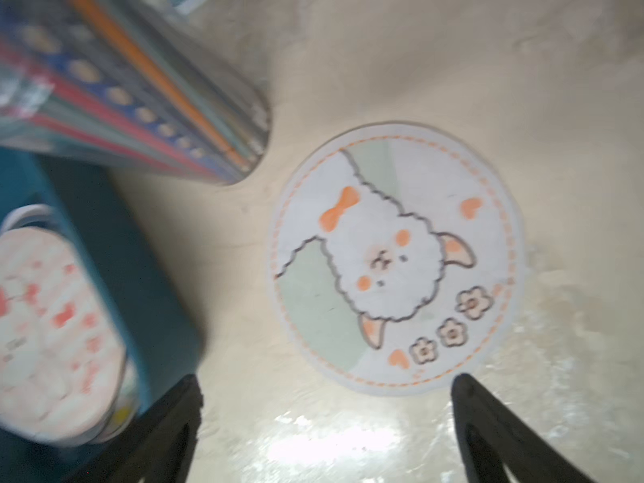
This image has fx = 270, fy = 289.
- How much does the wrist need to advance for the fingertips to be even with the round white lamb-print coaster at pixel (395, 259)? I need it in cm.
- Looks like 10.7 cm.
